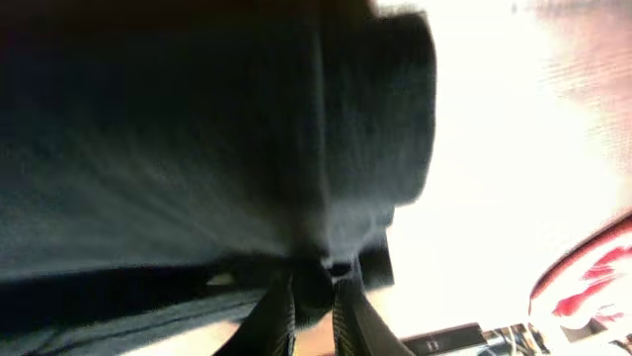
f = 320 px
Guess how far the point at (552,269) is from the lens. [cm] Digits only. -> 19.2
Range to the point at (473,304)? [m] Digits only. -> 0.229
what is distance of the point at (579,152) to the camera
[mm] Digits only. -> 92
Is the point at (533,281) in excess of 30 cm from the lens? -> No.
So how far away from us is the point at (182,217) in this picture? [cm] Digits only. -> 7.2
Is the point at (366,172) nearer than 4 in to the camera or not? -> Yes.
